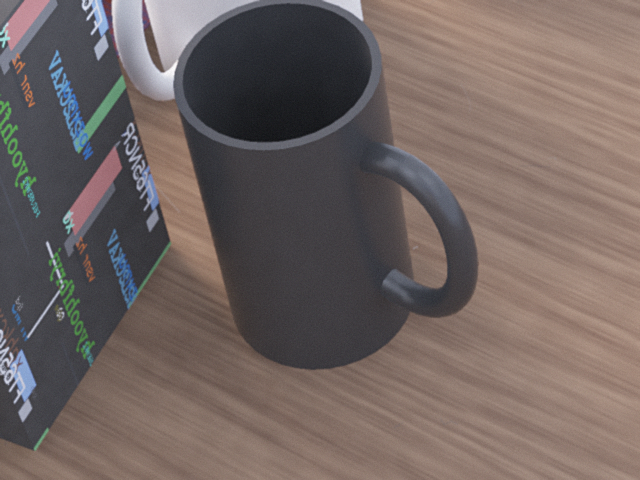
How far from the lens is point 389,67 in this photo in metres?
0.782

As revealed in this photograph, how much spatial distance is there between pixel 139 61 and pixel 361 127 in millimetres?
127

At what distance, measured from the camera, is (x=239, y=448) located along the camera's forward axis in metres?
0.680

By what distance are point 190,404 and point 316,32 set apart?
136mm

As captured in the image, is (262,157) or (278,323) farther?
(278,323)

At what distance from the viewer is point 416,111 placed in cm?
76.6

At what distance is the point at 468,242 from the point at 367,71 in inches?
2.56

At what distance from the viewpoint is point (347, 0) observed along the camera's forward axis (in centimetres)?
76.6

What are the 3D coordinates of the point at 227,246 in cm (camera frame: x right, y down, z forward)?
(-3.0, 0.2, 66.1)

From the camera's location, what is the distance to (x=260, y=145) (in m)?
0.611

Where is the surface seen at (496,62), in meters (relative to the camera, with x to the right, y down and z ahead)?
(0.067, -0.068, 0.777)

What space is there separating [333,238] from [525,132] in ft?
0.442

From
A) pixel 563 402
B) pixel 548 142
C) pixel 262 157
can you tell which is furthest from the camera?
pixel 548 142

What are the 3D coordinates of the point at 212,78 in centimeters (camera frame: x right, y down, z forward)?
(-3.5, -5.2, 65.7)

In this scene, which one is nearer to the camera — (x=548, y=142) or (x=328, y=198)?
(x=328, y=198)

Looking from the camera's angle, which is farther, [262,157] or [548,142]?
[548,142]

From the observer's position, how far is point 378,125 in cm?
63.0

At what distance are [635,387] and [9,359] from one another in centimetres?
20.5

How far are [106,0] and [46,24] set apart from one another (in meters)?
0.207

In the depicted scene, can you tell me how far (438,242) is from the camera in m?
0.725

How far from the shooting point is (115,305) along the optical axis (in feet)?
2.339

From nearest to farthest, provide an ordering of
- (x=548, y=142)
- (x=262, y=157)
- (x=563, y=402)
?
(x=262, y=157), (x=563, y=402), (x=548, y=142)

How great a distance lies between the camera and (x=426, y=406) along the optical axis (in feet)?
2.236
